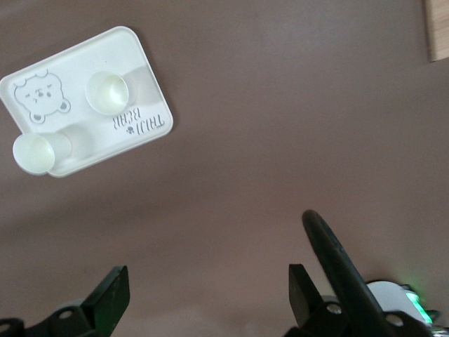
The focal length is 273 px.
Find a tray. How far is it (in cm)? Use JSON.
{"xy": [134, 57], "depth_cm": 52.8}
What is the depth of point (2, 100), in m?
0.555
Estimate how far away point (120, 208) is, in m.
0.627
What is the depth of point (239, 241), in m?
0.650
